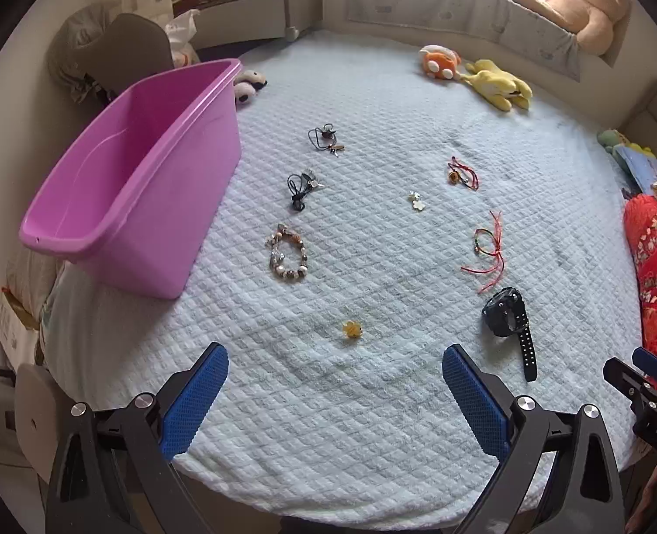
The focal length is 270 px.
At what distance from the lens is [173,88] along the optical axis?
0.330m

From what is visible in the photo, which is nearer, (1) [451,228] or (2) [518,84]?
(1) [451,228]

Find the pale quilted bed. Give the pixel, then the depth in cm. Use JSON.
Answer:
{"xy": [379, 437], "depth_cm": 24.6}

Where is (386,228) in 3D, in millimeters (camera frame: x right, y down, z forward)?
(82, -54, 370)

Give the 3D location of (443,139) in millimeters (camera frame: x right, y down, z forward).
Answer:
(239, -268, 480)

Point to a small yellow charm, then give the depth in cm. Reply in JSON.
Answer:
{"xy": [352, 330], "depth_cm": 29.8}

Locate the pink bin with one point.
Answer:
(130,175)

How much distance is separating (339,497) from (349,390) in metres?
0.131

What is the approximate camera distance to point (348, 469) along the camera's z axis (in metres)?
0.229

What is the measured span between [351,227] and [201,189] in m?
0.212

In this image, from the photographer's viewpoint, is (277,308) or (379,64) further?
(379,64)

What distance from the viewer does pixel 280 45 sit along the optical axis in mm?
738

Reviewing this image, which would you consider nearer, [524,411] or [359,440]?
[524,411]

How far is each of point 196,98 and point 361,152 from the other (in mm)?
299

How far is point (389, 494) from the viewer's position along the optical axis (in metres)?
0.211

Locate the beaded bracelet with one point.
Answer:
[288, 253]

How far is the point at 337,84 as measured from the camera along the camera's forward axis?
573mm

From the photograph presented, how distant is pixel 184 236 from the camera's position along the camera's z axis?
0.980 feet

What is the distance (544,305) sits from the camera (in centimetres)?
31.1

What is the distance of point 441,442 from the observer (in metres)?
0.239

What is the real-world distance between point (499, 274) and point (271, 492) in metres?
0.408
